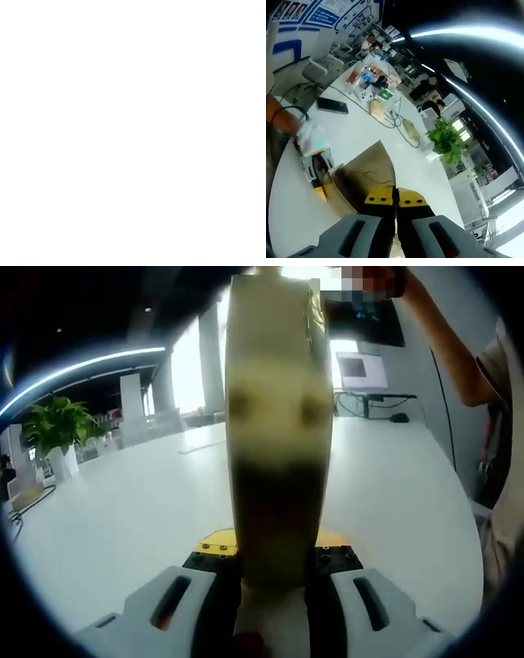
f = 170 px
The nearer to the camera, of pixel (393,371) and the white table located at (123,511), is the white table located at (123,511).
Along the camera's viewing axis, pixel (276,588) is 3.3 inches out.
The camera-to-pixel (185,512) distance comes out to 6.8 inches.
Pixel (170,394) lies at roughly 140.8 inches from the camera.
